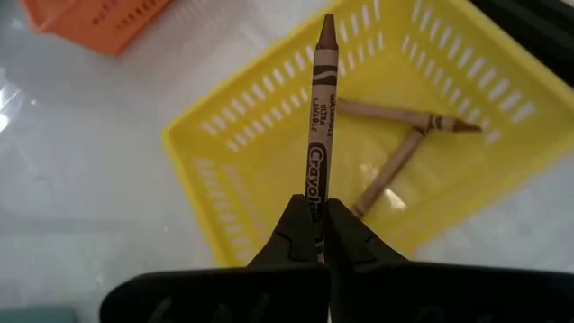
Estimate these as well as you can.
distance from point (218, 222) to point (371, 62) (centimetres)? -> approximately 13.8cm
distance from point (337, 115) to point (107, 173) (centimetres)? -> approximately 19.9cm
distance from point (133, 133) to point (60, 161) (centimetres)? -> approximately 8.3cm
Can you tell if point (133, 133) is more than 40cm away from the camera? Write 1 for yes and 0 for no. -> 0
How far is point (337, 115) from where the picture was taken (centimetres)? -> approximately 19.4cm
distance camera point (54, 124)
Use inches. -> approximately 11.1in
